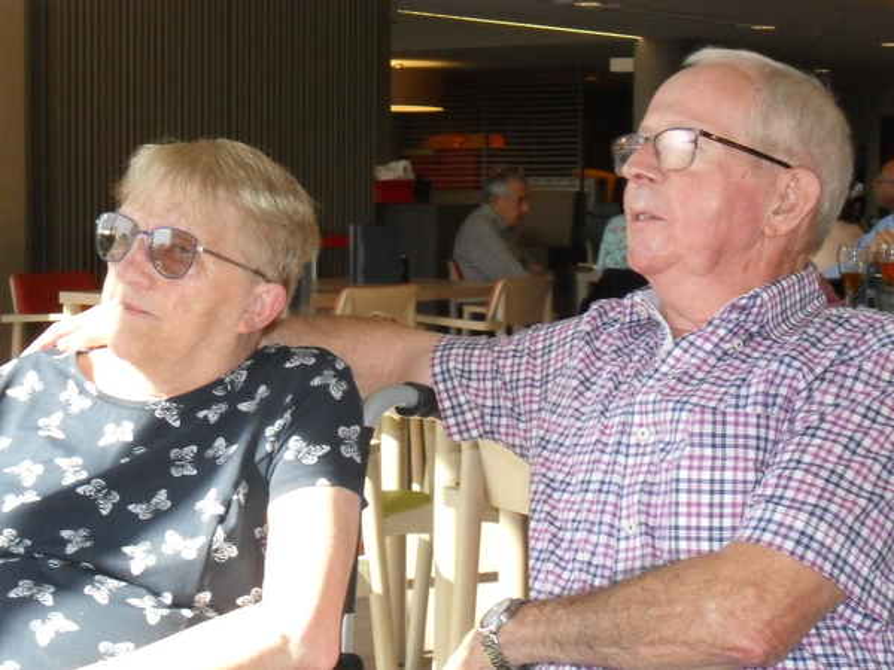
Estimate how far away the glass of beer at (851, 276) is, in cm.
560.7
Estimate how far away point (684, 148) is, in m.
1.857
